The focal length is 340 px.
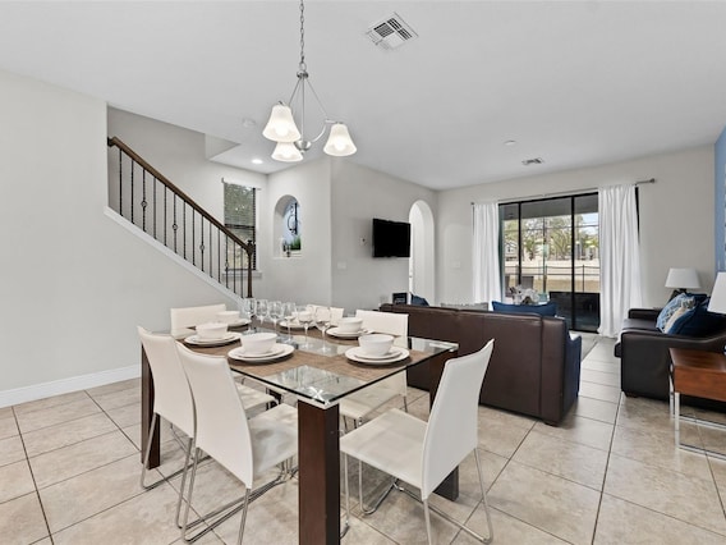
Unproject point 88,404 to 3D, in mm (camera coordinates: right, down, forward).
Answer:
(-2341, 1137, 3006)

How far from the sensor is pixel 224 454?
1373 mm

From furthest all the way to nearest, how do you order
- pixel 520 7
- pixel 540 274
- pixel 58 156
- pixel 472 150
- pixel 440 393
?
pixel 540 274 > pixel 472 150 > pixel 58 156 > pixel 520 7 > pixel 440 393

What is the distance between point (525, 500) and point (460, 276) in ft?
18.2

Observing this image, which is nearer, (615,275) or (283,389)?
(283,389)

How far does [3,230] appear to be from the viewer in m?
2.99

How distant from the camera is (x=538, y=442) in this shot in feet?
7.34

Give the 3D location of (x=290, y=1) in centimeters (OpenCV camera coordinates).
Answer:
(-43, -166, 209)

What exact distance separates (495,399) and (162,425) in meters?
2.60

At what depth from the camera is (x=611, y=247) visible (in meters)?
5.23

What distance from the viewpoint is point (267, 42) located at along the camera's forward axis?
97.5 inches

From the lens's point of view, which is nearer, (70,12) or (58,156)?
(70,12)

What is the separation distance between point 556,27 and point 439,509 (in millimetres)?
3044

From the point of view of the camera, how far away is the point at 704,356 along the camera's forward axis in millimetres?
2338

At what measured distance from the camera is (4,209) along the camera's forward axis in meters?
3.00

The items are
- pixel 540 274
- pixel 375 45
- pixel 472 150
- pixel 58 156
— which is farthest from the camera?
pixel 540 274

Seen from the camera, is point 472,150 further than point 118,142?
Yes

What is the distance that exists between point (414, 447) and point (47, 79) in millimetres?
4282

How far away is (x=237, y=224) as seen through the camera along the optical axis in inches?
231

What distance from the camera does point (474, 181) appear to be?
20.9 ft

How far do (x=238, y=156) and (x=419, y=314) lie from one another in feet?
12.3

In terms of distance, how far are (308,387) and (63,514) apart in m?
1.56

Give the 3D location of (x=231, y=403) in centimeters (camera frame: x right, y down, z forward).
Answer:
(-47, 48, 125)
